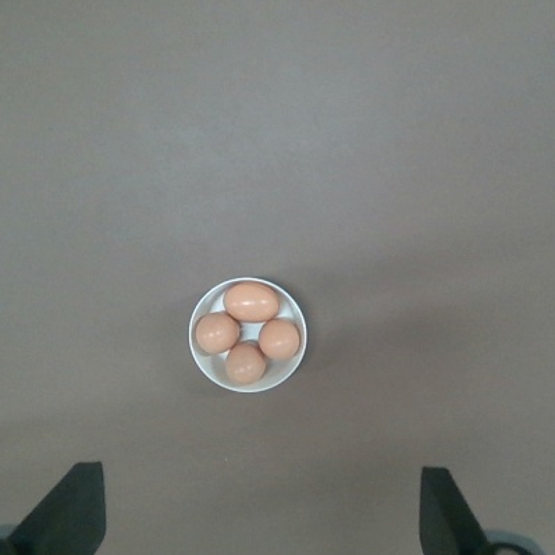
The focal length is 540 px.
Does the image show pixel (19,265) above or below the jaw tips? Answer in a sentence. Pixel (19,265) appears above the jaw tips in the image.
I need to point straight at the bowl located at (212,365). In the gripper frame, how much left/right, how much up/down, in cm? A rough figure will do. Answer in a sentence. The in-plane displacement from the gripper axis to the bowl located at (212,365) amounts to 8 cm to the left and 7 cm down.
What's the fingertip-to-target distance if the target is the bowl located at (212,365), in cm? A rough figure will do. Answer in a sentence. The bowl located at (212,365) lies roughly 41 cm from the fingertips.
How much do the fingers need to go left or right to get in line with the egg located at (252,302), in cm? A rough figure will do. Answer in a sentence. Lining my fingers up with the egg located at (252,302) takes a sideways move of 4 cm to the left.
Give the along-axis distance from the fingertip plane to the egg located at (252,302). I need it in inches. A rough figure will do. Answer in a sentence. Projected onto the approach axis, the distance from the fingertips to the egg located at (252,302) comes to 15 in.
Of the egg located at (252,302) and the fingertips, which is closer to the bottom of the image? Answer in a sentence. The fingertips are nearer the bottom of the image than the egg located at (252,302).
